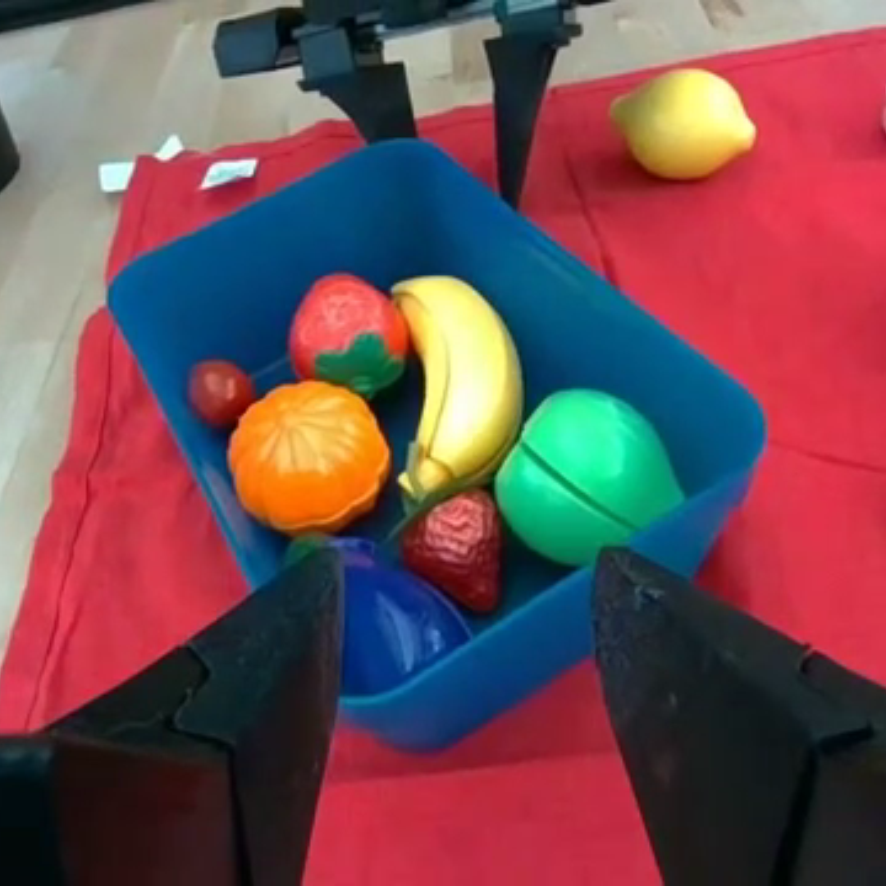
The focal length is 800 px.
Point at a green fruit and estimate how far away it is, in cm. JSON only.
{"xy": [586, 483], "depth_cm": 21.1}
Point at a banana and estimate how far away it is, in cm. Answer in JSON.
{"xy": [473, 404], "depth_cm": 25.4}
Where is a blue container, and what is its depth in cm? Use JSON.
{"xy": [390, 217], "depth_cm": 30.7}
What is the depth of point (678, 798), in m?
0.081
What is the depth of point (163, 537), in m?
0.282
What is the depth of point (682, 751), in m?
0.079
